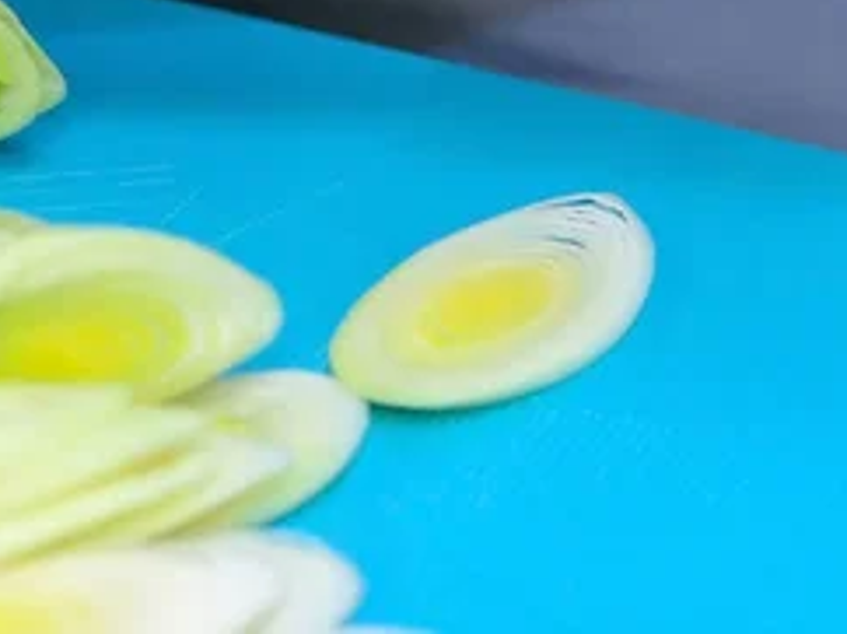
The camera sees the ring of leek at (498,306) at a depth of 884 mm.
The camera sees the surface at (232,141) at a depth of 944 mm.
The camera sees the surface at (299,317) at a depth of 891 mm.
